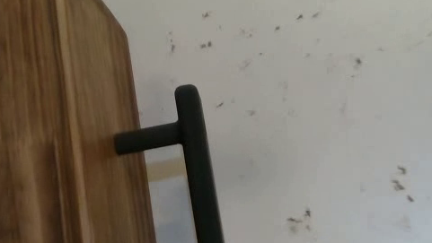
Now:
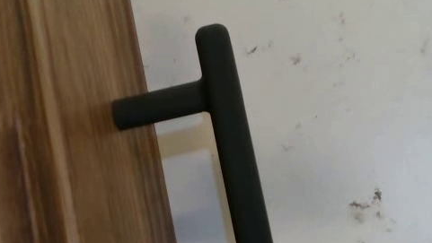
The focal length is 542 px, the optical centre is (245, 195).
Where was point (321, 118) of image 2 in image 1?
[268, 156]
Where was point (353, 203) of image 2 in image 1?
[290, 219]
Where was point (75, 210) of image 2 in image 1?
[87, 200]
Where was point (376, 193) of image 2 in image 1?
[307, 211]
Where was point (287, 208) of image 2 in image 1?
[241, 221]
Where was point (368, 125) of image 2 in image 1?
[302, 161]
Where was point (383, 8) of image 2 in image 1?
[315, 79]
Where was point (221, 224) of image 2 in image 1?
[190, 233]
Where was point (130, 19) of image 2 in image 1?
[130, 79]
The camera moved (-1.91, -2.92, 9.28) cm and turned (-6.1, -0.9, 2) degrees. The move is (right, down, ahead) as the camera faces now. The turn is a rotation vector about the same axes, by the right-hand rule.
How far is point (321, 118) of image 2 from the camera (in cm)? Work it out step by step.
Same point in image 1: (268, 156)
Lens distortion: small
Corrected for the turn = (268, 156) rotated by (6.1, 0.9, -2) degrees = (274, 96)
Parallax in x = 274 - 321 = -47 px
Pixels from centre = 274 - 245 = 29 px
Depth = (focal length × move right - pixels from centre × move ahead) / parallax = (542 × (-1.91) - 29 × 9.28) / (-47) = (-1035.22 - 269.12) / (-47) = -1304.34 / (-47) = 27.8 cm
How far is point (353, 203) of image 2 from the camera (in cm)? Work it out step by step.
Same point in image 1: (290, 219)
Lens distortion: small
Corrected for the turn = (290, 219) rotated by (6.1, 0.9, -2) degrees = (298, 159)
Parallax in x = 298 - 353 = -55 px
Pixels from centre = 298 - 245 = 53 px
Depth = (focal length × move right - pixels from centre × move ahead) / parallax = (542 × (-1.91) - 53 × 9.28) / (-55) = (-1035.22 - 491.84) / (-55) = -1527.06 / (-55) = 27.8 cm
